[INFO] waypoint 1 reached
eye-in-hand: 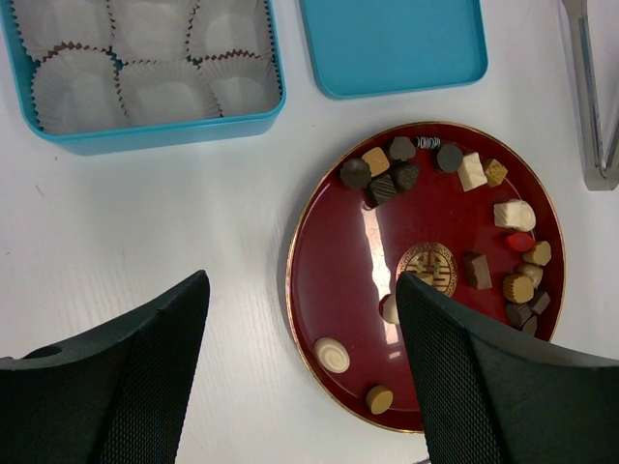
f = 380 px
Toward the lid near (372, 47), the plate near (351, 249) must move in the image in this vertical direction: up.
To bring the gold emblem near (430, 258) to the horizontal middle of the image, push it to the left.
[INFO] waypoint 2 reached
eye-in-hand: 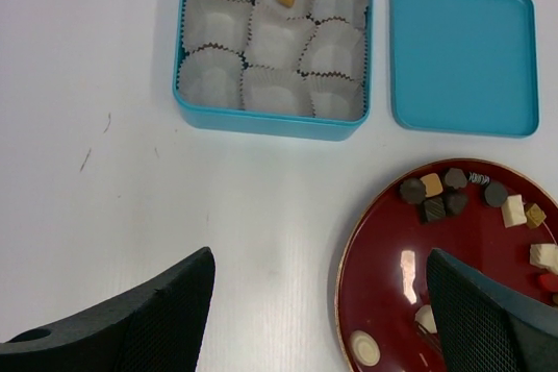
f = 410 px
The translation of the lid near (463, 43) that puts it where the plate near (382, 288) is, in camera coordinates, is 10.6 centimetres to the left, 28.3 centimetres down and 5.7 centimetres back.
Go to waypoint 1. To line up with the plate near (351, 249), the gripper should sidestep right.
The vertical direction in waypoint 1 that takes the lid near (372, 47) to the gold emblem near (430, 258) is down.
